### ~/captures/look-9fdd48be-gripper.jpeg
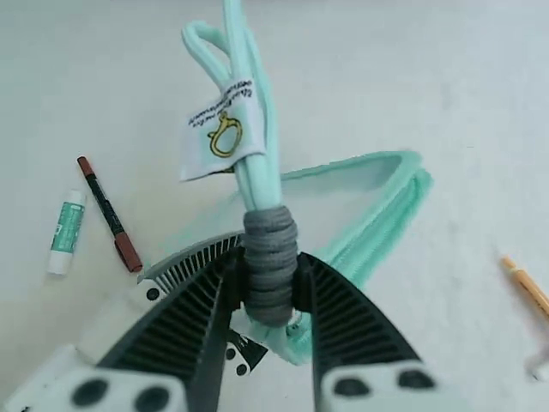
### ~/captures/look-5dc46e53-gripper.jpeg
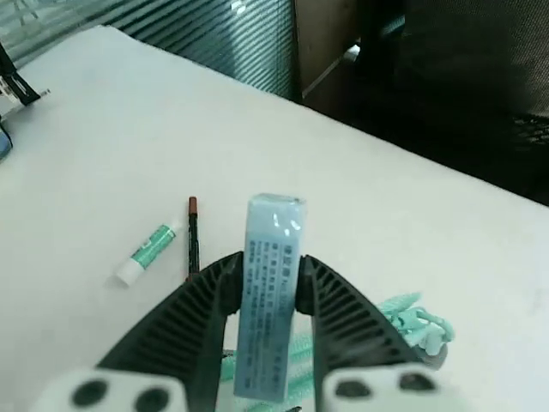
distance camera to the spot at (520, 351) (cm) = 34.2
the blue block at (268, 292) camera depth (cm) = 13.5
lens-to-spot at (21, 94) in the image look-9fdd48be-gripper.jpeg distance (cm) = 41.8
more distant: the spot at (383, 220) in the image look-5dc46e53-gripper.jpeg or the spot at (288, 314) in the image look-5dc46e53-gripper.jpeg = spot at (383, 220) in the image look-5dc46e53-gripper.jpeg
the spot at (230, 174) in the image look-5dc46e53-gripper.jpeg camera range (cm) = 45.1
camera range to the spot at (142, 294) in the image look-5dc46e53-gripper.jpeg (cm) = 36.4
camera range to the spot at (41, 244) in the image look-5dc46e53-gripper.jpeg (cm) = 39.3
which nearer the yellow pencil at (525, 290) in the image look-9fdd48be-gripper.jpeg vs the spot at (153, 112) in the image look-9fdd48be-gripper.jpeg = yellow pencil at (525, 290) in the image look-9fdd48be-gripper.jpeg
